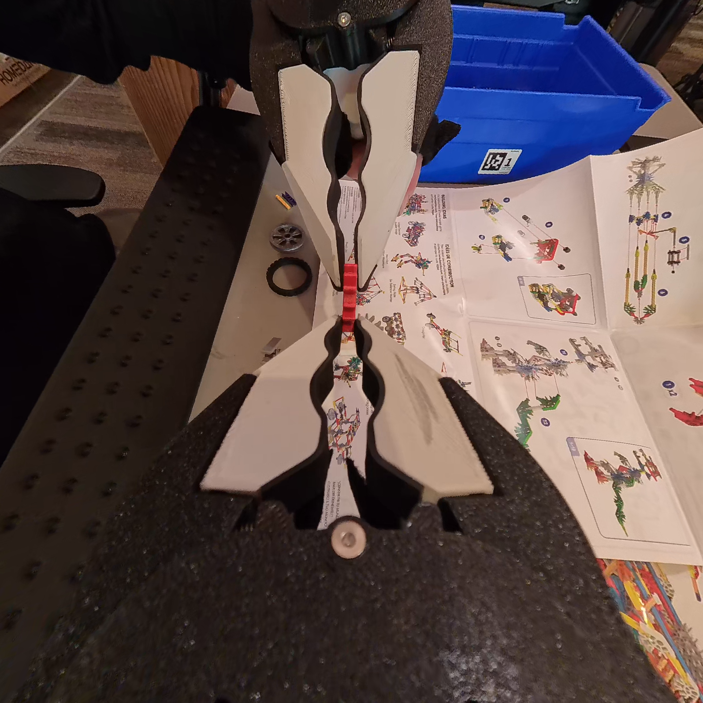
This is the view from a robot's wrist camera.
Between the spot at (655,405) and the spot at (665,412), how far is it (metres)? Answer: 0.007 m.
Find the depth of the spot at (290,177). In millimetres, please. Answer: 143 mm.
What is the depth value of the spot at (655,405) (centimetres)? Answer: 24.4 cm.
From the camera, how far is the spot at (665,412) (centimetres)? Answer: 23.8 cm.
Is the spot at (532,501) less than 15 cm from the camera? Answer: Yes.
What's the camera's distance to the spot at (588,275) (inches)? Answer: 11.9 in.
